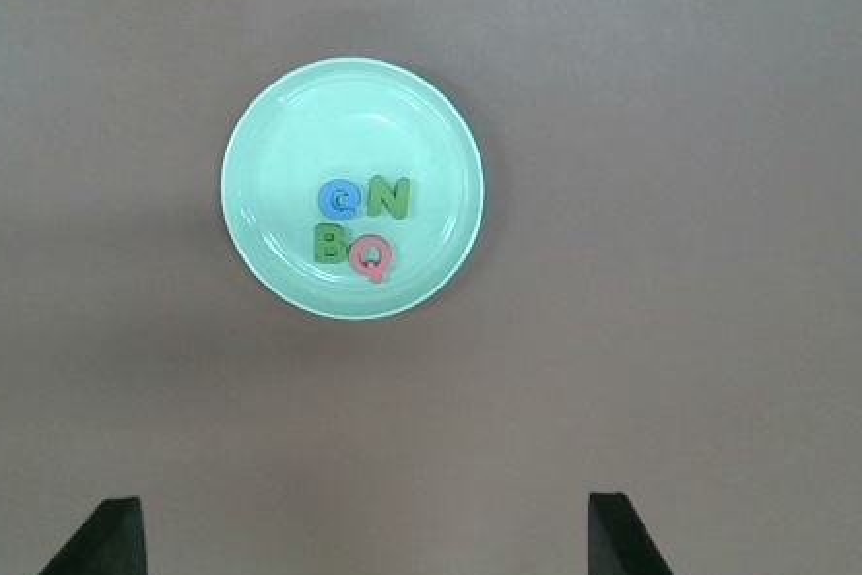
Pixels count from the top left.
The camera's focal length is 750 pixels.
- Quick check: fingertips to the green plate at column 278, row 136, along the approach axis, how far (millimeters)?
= 431
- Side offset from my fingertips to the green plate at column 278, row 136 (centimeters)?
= 9.1 to the left
